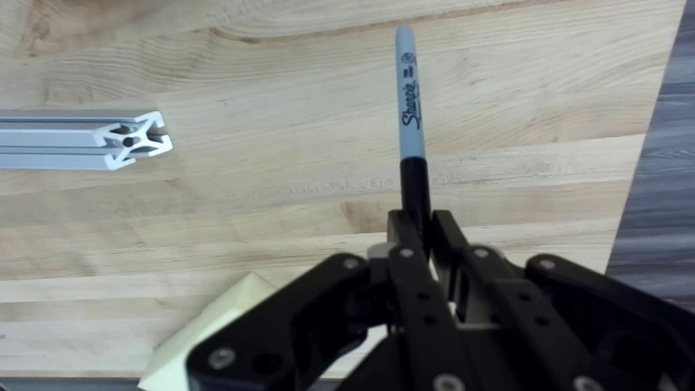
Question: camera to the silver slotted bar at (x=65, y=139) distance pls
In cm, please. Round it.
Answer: 32

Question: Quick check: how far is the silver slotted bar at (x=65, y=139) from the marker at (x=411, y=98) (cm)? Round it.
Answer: 29

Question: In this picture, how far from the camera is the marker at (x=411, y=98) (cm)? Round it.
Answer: 19

